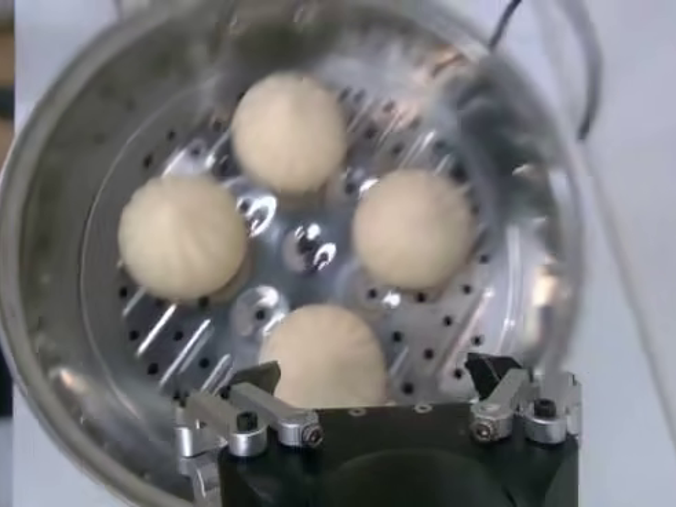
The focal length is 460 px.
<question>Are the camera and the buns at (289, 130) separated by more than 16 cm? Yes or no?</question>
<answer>Yes</answer>
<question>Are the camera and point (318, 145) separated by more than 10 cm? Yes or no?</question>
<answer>Yes</answer>
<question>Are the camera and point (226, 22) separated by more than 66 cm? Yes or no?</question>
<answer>No</answer>
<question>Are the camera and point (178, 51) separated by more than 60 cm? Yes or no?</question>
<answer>No</answer>
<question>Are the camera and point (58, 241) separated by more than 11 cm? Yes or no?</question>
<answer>Yes</answer>
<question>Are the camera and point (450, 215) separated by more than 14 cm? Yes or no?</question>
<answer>Yes</answer>
